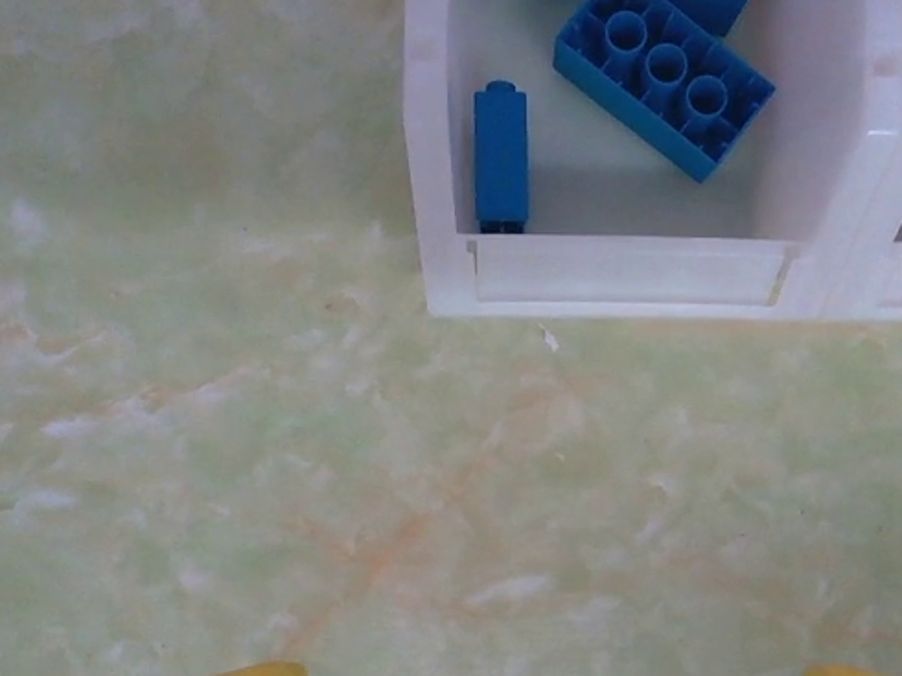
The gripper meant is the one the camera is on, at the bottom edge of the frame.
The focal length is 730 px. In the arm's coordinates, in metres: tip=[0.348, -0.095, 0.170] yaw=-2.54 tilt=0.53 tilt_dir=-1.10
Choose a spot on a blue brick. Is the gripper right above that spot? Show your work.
Blue brick: pixel (621, 50)
Where the gripper would land: (523, 521)
Error right in the picture ≈ 0.029 m
Error up in the picture ≈ 0.149 m
Picture right, in the arm's axes = (cos(yaw), sin(yaw)) = (cos(-2.54), sin(-2.54)) = (-0.824, -0.566)
Picture up, in the arm's axes = (-sin(yaw), cos(yaw)) = (0.566, -0.824)
Move = error right × picture right + error up × picture up = 0.029 × (-0.824, -0.566) + 0.149 × (0.566, -0.824) = (0.060, -0.139) m
New position = tip + move = (0.348, -0.095) + (0.060, -0.139) = (0.408, -0.234) m
Length of the move = √(0.060² + (-0.139)²) = 0.151 m
Lined up (within 0.02 m)? 0.151 ≥ 0.02, so no
